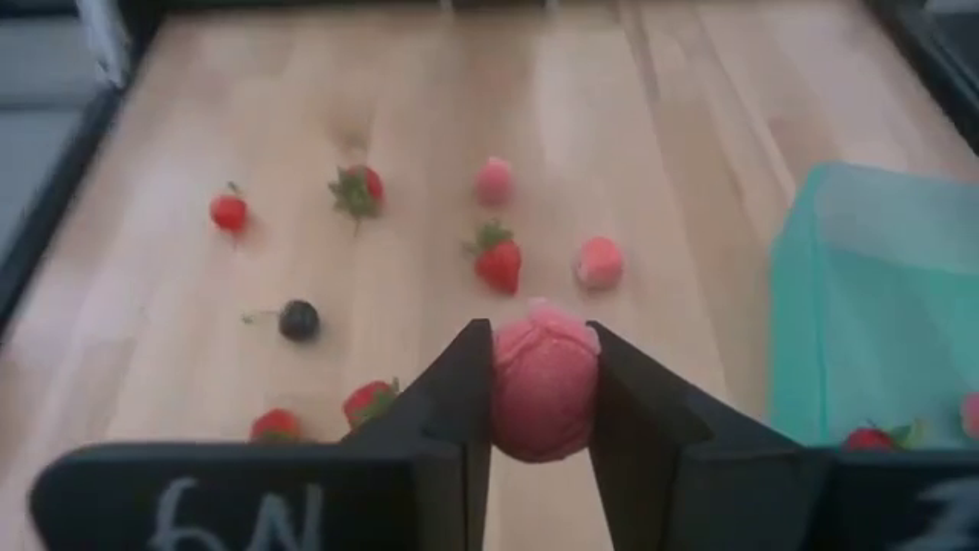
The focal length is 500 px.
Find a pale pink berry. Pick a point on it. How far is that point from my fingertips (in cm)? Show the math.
Where the fingertips would meet: at (536, 357), depth ≈ 10.9 cm
Pale pink berry: at (542, 380), depth ≈ 8.6 cm
Ahead = object depth − fingertip depth = 8.6 − 10.9 = -2.3 cm
Right of the fingertips ≈ -0.1 cm
Down from the fingertips ≈ 0.0 cm
Distance = √(ahead² + right² + down²) = √((-2.3)² + (-0.1)² + 0.0²) = 2.3 cm
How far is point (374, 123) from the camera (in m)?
0.428
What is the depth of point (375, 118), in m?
0.431
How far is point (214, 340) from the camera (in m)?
0.321
